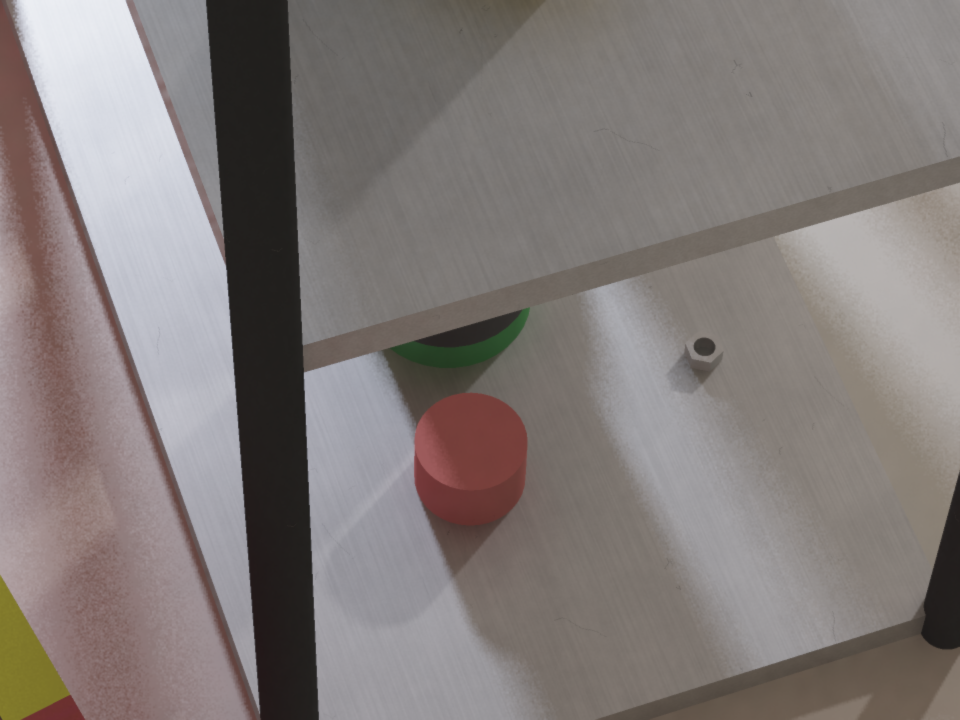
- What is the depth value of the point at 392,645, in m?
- Approximately 1.28 metres
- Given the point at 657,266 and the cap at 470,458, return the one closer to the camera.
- The point at 657,266
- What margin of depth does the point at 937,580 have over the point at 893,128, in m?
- Approximately 0.24 metres
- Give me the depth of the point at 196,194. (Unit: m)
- Approximately 1.38 metres
